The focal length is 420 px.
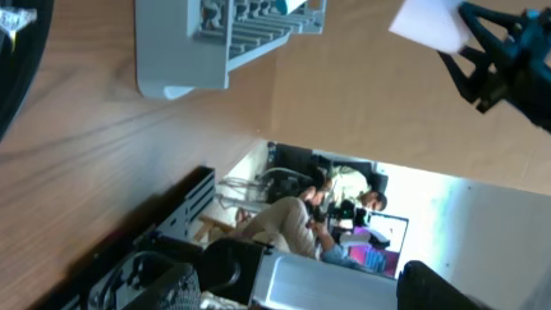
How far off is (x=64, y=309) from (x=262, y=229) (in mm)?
1744

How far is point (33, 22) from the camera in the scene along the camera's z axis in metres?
0.29

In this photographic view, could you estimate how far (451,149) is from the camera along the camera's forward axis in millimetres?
894

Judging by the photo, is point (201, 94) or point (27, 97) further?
point (201, 94)

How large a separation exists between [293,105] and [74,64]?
645 mm

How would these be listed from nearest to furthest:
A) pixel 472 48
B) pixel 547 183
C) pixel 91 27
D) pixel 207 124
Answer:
1. pixel 91 27
2. pixel 472 48
3. pixel 207 124
4. pixel 547 183

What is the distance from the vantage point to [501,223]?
11.133 ft

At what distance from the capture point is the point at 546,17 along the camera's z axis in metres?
0.45

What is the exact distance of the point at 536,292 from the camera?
16.32 inches

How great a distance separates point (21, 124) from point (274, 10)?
54.4 centimetres

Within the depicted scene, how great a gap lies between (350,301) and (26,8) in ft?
1.28

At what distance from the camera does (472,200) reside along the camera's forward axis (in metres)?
3.41

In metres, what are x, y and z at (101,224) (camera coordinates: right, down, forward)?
(-0.183, 0.073, 0.453)

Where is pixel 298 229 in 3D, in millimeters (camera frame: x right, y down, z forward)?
(121, 376, 2123)

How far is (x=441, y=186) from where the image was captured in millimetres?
3457

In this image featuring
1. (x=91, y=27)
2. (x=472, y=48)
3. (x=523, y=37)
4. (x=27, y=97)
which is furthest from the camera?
(x=472, y=48)

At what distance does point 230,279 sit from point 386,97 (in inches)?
23.16

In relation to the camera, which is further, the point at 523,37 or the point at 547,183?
the point at 547,183

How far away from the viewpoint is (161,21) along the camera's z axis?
0.42 metres

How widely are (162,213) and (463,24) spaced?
0.43 metres

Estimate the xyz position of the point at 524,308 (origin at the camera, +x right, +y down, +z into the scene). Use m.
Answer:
(0.256, 0.157, 0.415)

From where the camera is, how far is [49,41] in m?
0.33

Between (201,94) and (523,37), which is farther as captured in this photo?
(201,94)
